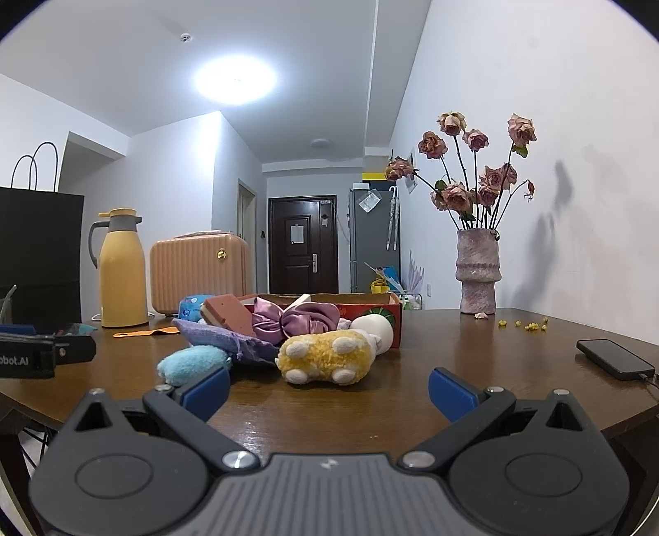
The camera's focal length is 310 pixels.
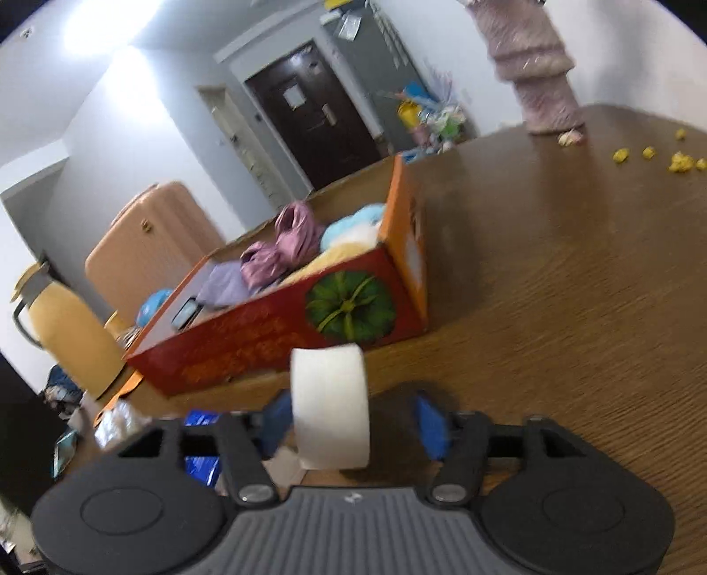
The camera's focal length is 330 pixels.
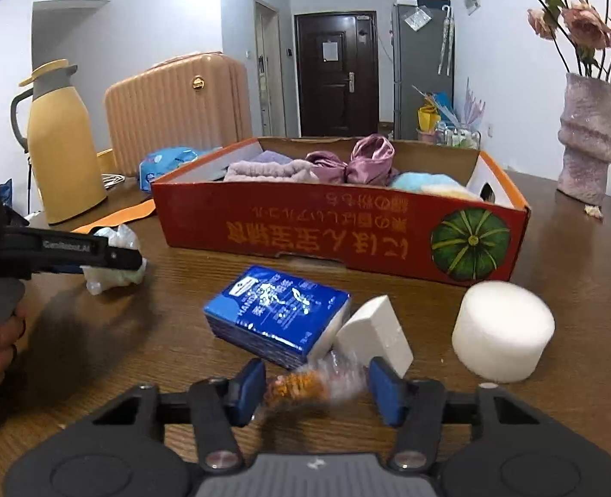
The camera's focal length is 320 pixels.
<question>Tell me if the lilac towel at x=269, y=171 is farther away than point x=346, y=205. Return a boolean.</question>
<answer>True</answer>
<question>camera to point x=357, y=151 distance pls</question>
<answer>~382mm.</answer>
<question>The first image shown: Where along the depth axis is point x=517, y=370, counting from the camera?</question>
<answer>~331mm.</answer>
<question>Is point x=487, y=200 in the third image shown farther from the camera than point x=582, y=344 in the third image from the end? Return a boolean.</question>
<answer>False</answer>
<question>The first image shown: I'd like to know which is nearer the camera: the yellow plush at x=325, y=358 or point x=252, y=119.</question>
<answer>The yellow plush at x=325, y=358.</answer>
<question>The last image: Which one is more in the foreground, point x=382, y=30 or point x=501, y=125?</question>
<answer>Point x=501, y=125.</answer>
